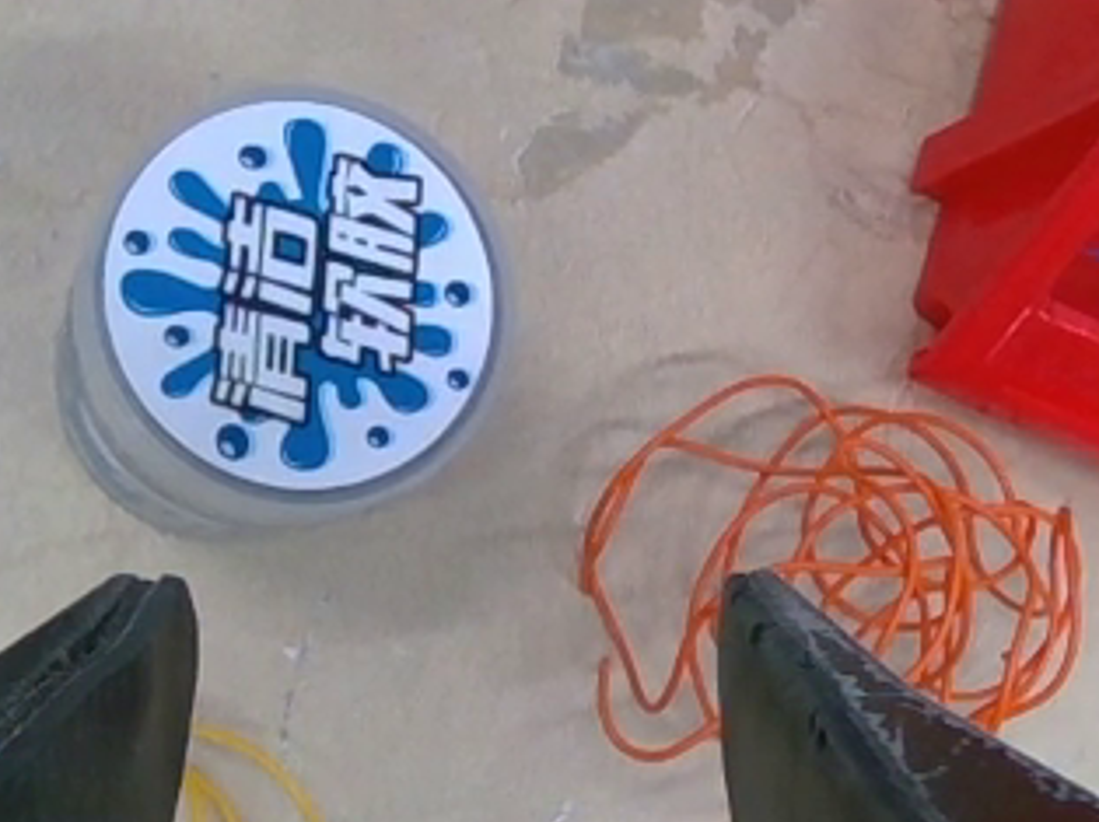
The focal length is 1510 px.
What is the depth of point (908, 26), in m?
0.355
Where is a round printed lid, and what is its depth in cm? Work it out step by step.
Position in the image: (295, 250)
Opposite edges: (299, 99), (299, 491)
Size in the image = 491 - 99 = 392 px
Physical size ~ 5.9 cm
Distance = focal length * physical size / size in the image = 1510 * 5.9 / 392 = 22.7 cm
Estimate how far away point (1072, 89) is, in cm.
29.2
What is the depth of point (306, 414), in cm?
21.8
